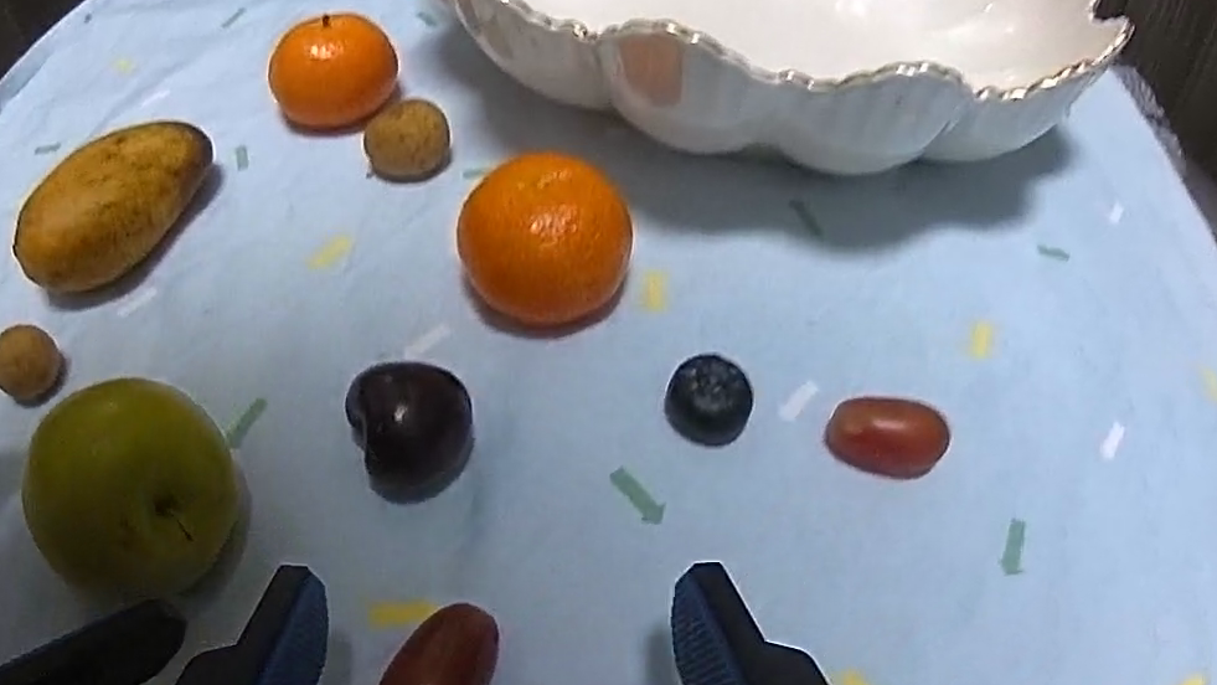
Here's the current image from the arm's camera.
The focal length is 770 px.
(1) Tap the blueberry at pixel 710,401 on its left side, camera view. Does the blueberry end up farther or closer, relative to the dark red oblong fruit at pixel 434,681?
a: closer
b: farther
Solution: b: farther
(2) If a robot sorting these two by position mixed up its rule and ordered them right-to-left instead of left-to-right, which comes first, the apple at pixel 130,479 or the dark red oblong fruit at pixel 434,681?
a: the dark red oblong fruit
b: the apple
Solution: a: the dark red oblong fruit
(3) Which would hide a larger part of the camera image when carried close to the lens, the apple or the blueberry?
a: the blueberry
b: the apple
Solution: b: the apple
(4) Would a sleeve tailored to the blueberry be too loose on the apple?
a: yes
b: no
Solution: b: no
(5) Viewing this image upside down (turned, not mirrored), which side of the apple is the blueberry on, left or right?
a: left
b: right
Solution: a: left
(6) Picture a shutter sliding down over the image from the top. Which gets covered first: the blueberry or the dark red oblong fruit at pixel 434,681?
a: the dark red oblong fruit
b: the blueberry
Solution: b: the blueberry
